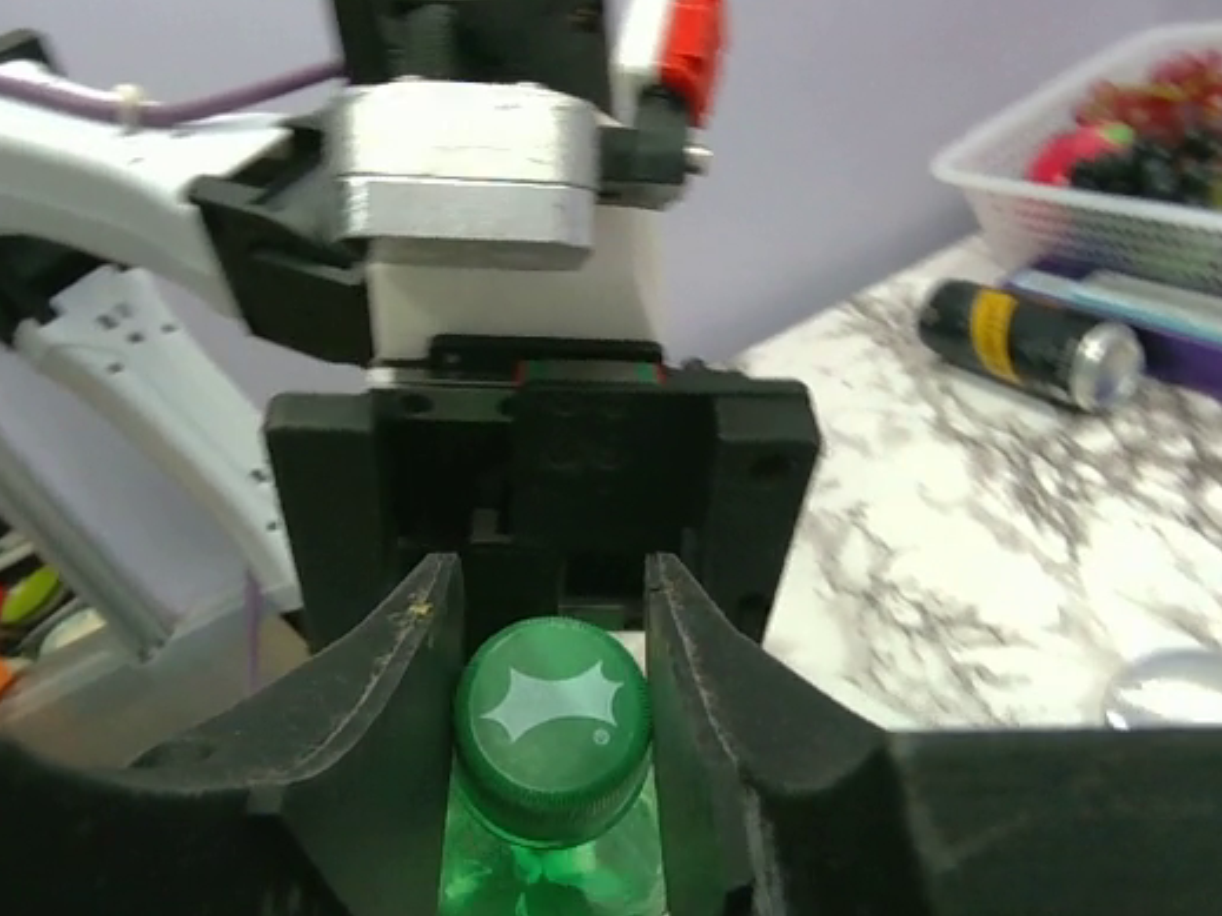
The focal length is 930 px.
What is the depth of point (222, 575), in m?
0.815
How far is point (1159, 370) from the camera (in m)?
0.579
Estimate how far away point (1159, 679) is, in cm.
29.5
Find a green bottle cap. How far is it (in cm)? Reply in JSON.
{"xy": [552, 702], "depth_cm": 13.3}
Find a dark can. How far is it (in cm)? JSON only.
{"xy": [1081, 361], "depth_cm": 55.7}
